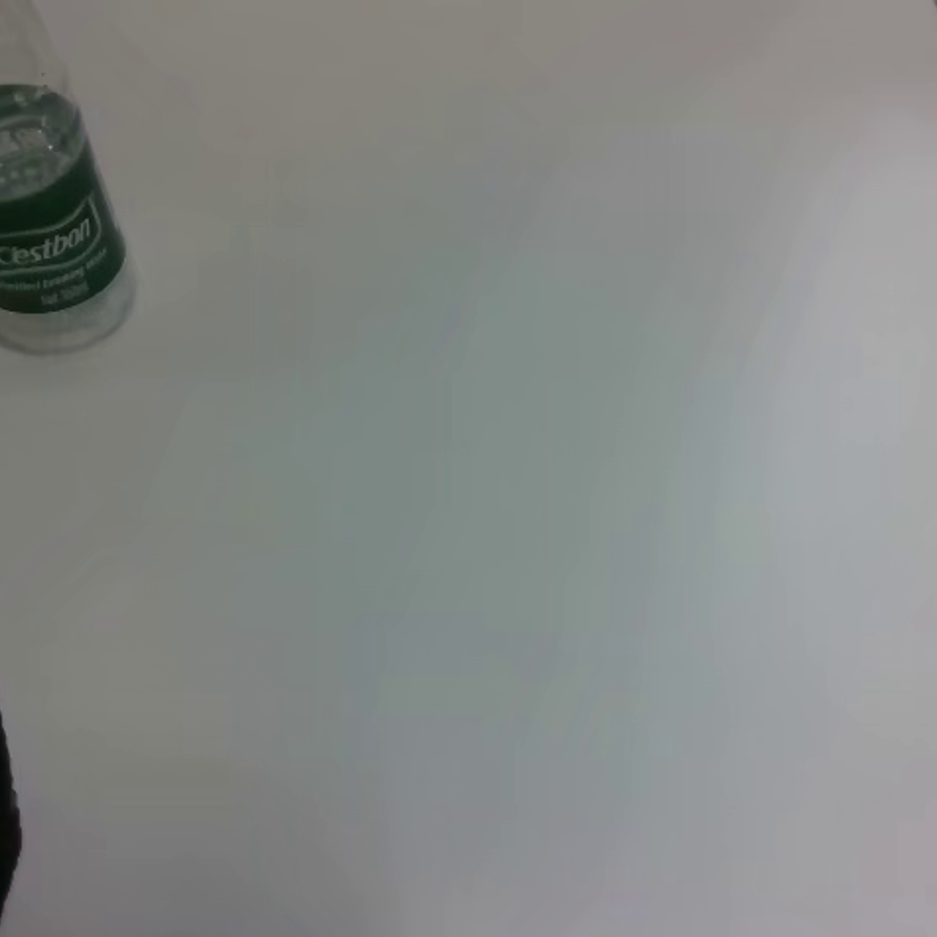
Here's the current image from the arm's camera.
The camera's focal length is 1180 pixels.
Before approaching the bottle seen at (x=22, y=217), the arm must first move 14.1cm to the left and 0.9cm up.
The forward offset of the bottle seen at (x=22, y=217) from the gripper's fingertips along the gripper's axis is 26.5cm.
